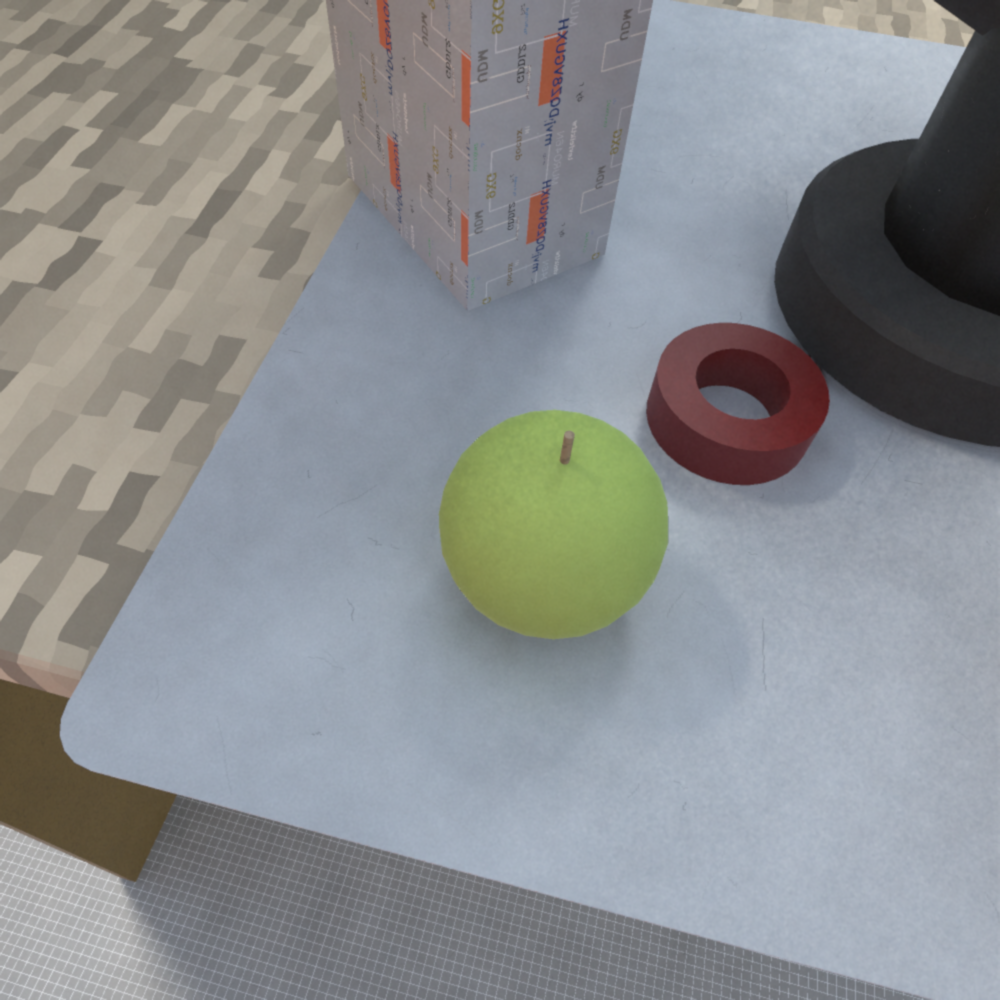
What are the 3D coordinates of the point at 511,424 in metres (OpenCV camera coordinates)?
(0.003, -0.020, 0.205)

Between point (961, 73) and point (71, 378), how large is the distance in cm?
31.4

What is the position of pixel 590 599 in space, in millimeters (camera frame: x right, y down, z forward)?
(22, 24, 192)

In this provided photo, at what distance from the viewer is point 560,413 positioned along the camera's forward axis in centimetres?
20.8

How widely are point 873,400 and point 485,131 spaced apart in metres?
0.163

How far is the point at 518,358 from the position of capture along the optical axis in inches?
11.48

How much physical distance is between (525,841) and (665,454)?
13.4 centimetres

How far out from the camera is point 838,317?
27.4cm

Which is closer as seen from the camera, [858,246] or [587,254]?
[858,246]

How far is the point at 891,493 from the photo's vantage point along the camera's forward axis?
0.866 ft

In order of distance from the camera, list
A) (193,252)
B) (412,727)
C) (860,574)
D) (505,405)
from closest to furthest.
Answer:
(412,727) → (860,574) → (505,405) → (193,252)

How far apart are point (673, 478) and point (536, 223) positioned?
0.355 ft

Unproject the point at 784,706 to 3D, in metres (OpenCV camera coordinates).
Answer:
(0.080, 0.058, 0.220)

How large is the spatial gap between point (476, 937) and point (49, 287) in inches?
31.77

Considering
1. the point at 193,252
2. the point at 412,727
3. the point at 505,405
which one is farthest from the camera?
the point at 193,252

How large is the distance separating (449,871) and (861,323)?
2.678 ft

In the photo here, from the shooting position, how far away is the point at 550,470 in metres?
0.191

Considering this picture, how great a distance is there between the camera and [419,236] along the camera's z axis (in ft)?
1.021

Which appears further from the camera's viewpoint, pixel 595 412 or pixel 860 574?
pixel 595 412

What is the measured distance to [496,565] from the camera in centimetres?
19.1

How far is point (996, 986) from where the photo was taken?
184 millimetres

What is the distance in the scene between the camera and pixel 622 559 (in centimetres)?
19.0

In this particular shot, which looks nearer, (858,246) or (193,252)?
(858,246)
